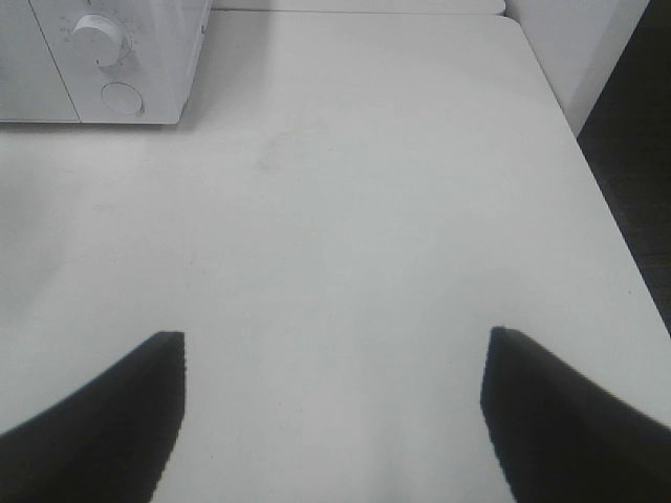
I want to know how far pixel x=540, y=308 is from the camera.
A: 302.8 cm
B: 78.2 cm
C: 39.7 cm
D: 153.8 cm
Answer:
C
Where along the depth axis is the microwave at x=158, y=63, counting from the camera?
A: 44.6 cm
B: 418.6 cm
C: 198.5 cm
D: 94.1 cm
Answer:
A
Let me know the depth of pixel x=395, y=298.
A: 39.7 cm
B: 63.8 cm
C: 24.8 cm
Answer:
A
Pixel x=392, y=328 — depth?
A: 57.7 cm
B: 38.0 cm
Answer:
B
